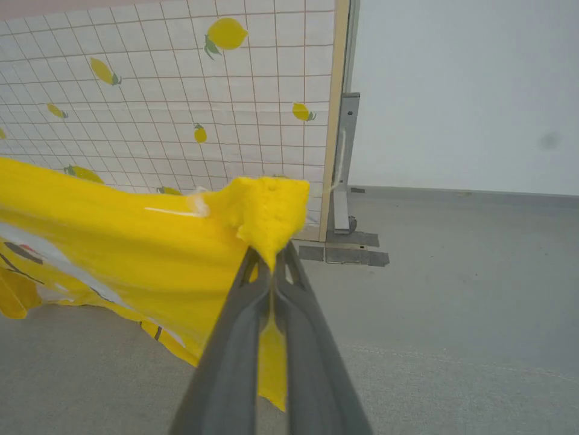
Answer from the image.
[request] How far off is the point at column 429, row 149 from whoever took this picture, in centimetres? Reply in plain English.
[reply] From the viewpoint of this photo, the point at column 429, row 149 is 85.8 cm away.
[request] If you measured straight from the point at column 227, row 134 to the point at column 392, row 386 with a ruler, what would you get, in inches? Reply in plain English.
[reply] The real-world distance between the point at column 227, row 134 and the point at column 392, row 386 is approximately 22.3 in.
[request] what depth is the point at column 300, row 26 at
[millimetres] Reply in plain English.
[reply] The distance between the lens and the point at column 300, row 26 is 507 mm.
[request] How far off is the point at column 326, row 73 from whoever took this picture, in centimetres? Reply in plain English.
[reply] The point at column 326, row 73 has a depth from the camera of 55.8 cm.
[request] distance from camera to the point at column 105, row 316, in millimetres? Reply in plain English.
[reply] Relative to the camera, the point at column 105, row 316 sits at a depth of 377 mm.
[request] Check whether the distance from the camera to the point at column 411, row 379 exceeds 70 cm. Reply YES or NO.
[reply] NO
